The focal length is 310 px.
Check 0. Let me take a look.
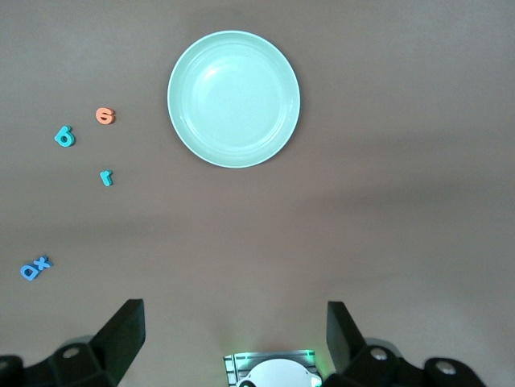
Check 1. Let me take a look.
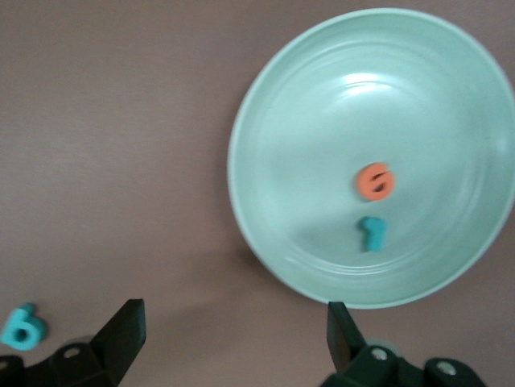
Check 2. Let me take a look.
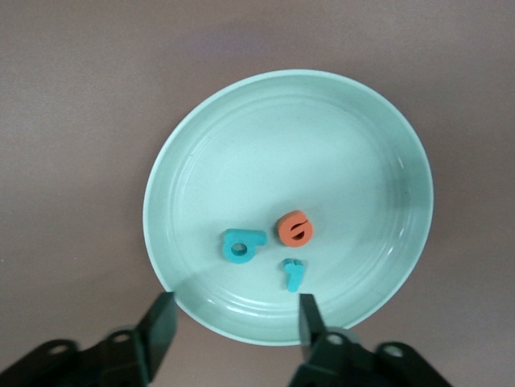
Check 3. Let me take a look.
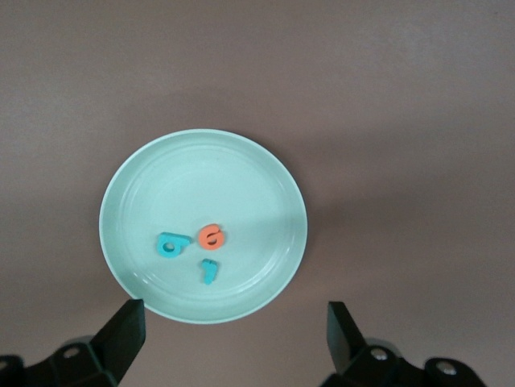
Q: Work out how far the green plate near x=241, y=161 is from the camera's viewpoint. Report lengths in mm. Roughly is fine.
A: 306mm.
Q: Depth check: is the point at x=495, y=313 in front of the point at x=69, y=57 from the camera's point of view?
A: Nope.
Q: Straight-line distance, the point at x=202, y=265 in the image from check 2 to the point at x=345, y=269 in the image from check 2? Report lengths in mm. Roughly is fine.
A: 112mm.
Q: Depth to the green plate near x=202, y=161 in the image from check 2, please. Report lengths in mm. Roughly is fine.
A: 210mm.
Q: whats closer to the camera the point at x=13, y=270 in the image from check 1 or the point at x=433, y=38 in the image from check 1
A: The point at x=433, y=38 in the image from check 1.
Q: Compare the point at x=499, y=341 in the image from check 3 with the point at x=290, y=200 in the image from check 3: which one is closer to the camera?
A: The point at x=290, y=200 in the image from check 3.
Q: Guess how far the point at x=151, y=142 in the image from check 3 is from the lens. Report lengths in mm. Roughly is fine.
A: 273mm.
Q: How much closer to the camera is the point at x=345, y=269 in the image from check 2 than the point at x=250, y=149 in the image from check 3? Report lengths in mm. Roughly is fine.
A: 41mm.
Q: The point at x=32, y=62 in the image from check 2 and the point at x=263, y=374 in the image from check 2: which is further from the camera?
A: The point at x=263, y=374 in the image from check 2.
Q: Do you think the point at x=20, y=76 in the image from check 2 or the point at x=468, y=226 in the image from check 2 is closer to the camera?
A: The point at x=20, y=76 in the image from check 2.
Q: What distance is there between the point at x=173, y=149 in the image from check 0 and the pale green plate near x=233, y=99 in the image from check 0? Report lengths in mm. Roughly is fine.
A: 130mm.
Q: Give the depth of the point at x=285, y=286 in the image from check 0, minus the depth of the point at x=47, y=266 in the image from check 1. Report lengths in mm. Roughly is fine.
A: 378mm.
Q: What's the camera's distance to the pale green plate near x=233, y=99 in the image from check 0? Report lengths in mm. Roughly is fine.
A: 484mm.
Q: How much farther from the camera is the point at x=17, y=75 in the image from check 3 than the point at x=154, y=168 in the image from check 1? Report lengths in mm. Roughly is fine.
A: 54mm.
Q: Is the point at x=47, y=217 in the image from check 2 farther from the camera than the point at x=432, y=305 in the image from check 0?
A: Nope.
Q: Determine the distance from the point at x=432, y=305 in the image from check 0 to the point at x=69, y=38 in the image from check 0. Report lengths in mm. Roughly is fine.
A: 796mm.
